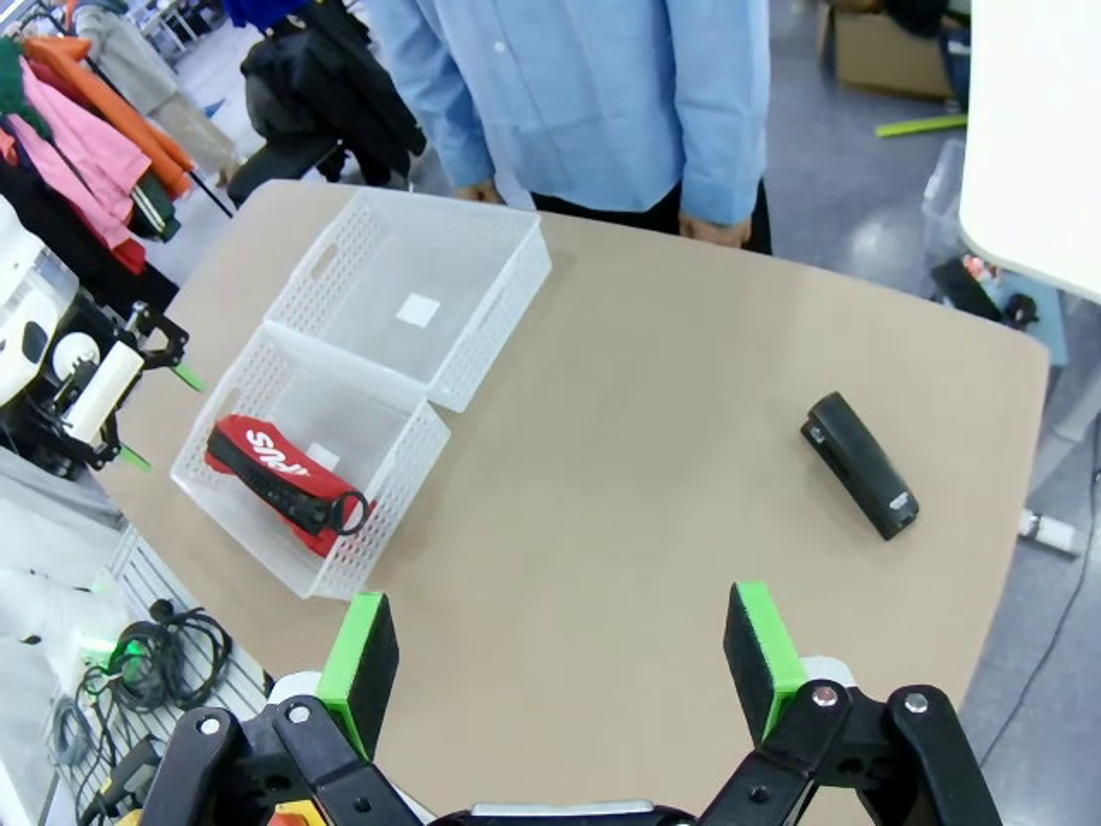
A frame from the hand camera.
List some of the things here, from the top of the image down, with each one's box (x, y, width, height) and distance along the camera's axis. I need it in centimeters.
cardboard box: [819, 3, 134, 97], 163.3 cm
black jacket: [241, 31, 184, 145], 185.2 cm
pink garment: [9, 59, 142, 191], 133.3 cm
white plastic basket: [922, 139, 45, 126], 139.3 cm
black jacket: [0, 160, 177, 158], 127.3 cm
white plastic basket: [265, 188, 285, 223], 71.2 cm
white plastic basket: [172, 329, 277, 270], 62.9 cm
black stapler: [802, 392, 117, 148], 43.7 cm
red pouch: [205, 415, 168, 143], 52.1 cm
white power strip: [1018, 508, 71, 50], 104.0 cm

